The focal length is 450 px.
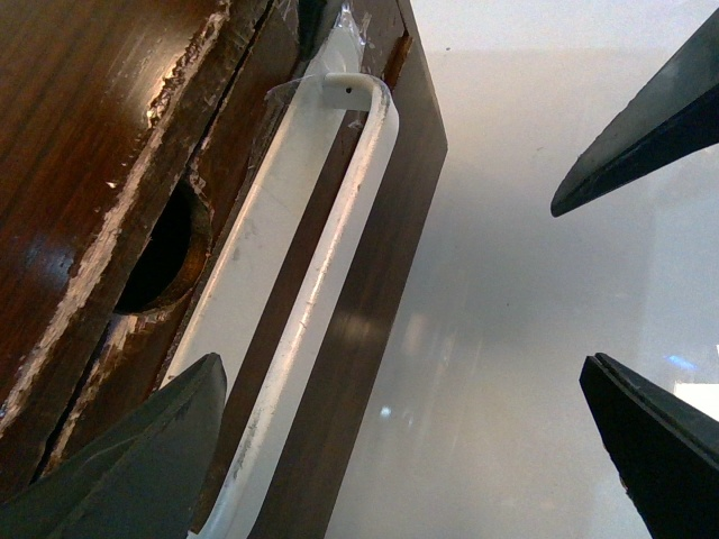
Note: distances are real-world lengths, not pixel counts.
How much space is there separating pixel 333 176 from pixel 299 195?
22 mm

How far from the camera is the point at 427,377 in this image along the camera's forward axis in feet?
0.941

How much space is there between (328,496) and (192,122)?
0.220 m

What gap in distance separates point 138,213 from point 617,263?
26.6cm

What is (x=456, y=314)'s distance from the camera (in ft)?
0.971

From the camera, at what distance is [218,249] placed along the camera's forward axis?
0.449 ft

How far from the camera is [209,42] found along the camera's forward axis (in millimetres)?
128

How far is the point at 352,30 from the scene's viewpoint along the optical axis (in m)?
0.180

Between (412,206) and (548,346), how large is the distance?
119 millimetres

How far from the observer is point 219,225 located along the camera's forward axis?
0.448 feet

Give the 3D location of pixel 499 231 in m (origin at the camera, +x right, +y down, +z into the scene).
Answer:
(0.097, -0.030, 0.308)

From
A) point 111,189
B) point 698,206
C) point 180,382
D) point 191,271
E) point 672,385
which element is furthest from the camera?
point 698,206

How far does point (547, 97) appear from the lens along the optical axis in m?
0.337

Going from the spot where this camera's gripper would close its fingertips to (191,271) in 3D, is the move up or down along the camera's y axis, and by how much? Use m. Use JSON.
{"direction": "up", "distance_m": 0.020}

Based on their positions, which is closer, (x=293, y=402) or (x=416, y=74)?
(x=293, y=402)

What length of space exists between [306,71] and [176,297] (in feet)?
0.299

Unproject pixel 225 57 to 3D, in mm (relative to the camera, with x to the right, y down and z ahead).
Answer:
(-40, -65, 132)

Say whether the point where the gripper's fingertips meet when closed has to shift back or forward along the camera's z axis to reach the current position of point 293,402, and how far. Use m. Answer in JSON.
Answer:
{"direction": "forward", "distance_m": 0.026}

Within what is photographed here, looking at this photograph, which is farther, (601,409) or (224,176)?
(224,176)

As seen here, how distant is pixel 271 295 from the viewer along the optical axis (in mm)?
154

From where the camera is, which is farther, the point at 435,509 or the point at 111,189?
the point at 435,509

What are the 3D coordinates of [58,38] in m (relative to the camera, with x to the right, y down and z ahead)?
(-0.080, -0.063, 0.119)

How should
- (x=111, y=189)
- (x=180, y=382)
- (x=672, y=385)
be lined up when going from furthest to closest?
(x=672, y=385), (x=111, y=189), (x=180, y=382)

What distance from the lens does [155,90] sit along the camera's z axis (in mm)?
121

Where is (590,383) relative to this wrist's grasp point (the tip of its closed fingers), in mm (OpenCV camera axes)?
(41, 6, -3)

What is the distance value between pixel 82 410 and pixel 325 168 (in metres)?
0.111

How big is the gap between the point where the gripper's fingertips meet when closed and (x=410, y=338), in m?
0.202
